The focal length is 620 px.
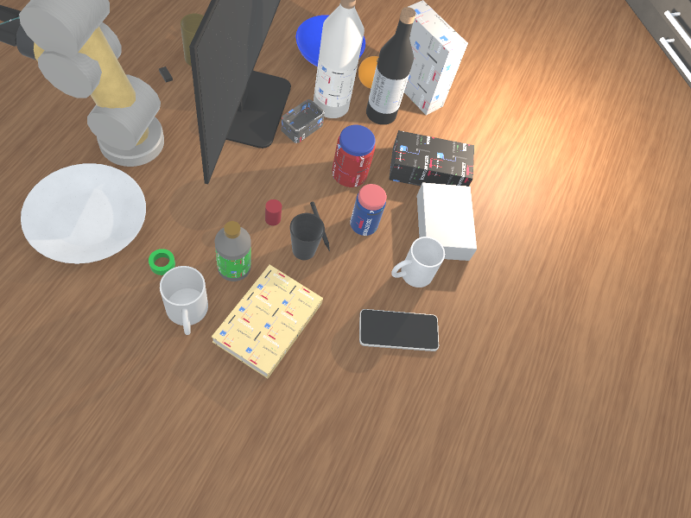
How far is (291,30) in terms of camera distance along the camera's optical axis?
1615mm

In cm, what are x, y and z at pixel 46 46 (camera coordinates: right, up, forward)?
(-53.2, 37.8, 110.5)

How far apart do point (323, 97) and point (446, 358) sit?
657 millimetres

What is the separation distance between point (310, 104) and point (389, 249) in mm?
404

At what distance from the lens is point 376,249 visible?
1.34 metres

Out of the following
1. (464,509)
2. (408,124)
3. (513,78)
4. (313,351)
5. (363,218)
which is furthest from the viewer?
(513,78)

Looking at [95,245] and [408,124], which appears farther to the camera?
[408,124]

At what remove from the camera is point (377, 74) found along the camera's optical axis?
1394 millimetres

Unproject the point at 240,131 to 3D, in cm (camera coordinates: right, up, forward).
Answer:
(-24.0, 29.2, 142.5)

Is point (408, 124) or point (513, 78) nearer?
point (408, 124)

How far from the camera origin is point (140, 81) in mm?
1280

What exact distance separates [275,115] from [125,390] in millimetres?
706

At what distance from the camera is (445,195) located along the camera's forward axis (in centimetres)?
136.3

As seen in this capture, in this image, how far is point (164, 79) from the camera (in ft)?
4.84

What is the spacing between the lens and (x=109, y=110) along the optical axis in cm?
123.2

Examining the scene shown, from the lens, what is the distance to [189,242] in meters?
1.28

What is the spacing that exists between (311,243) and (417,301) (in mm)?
257
